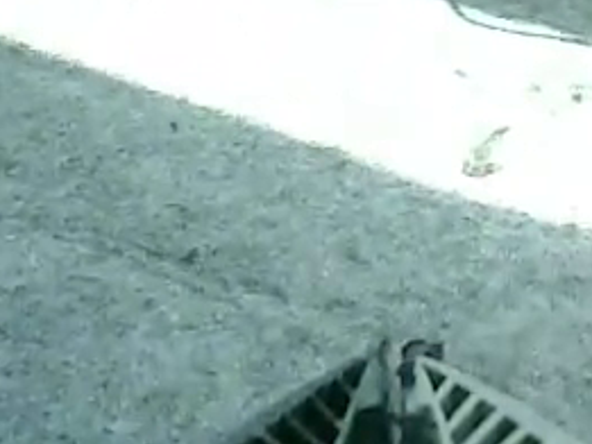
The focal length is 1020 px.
The 3D distance between the surface at x=318, y=302 and the surface at x=51, y=320 comes to 7.2 cm.
Of the two, the surface at x=318, y=302 and the surface at x=35, y=100, the one nearest the camera is the surface at x=318, y=302.
distance from the surface at x=364, y=134 to the surface at x=370, y=14 is roughly 6.1 cm
The depth of the surface at x=495, y=205 is 31.2 cm.
